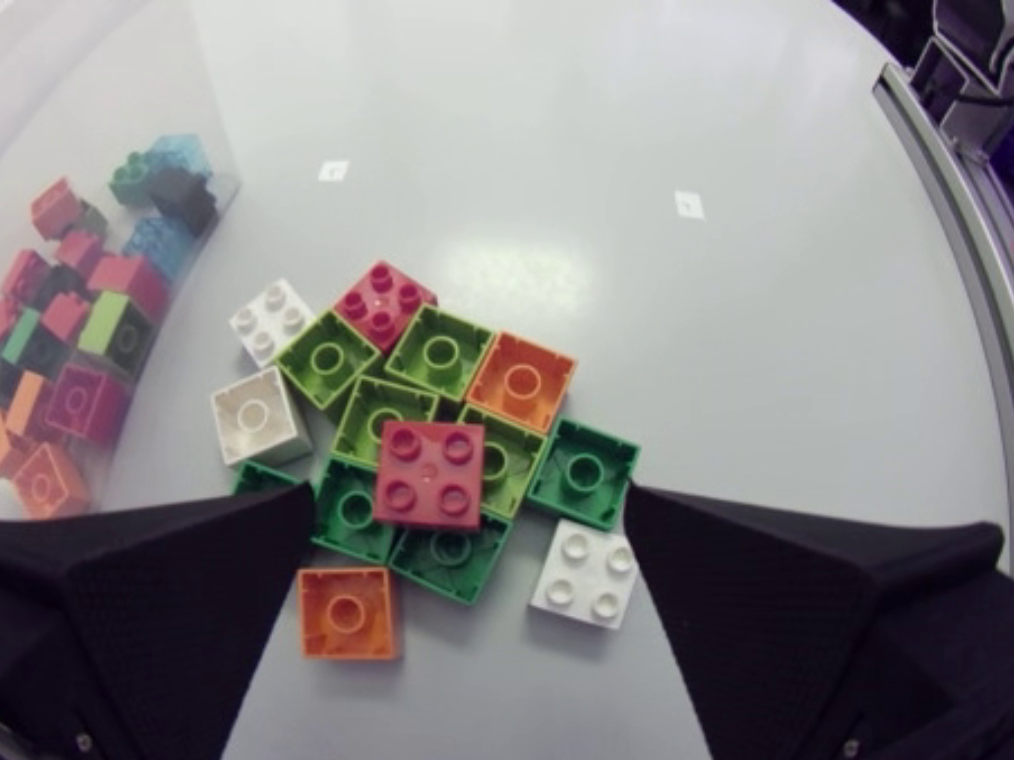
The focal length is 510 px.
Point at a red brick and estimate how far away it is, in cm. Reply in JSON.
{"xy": [429, 474], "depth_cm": 14.7}
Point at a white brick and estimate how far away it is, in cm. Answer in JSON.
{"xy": [584, 570], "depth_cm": 15.6}
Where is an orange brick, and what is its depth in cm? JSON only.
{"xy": [351, 610], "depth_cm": 15.6}
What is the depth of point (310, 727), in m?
0.15
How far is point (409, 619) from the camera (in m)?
0.17
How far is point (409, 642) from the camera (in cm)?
16.5
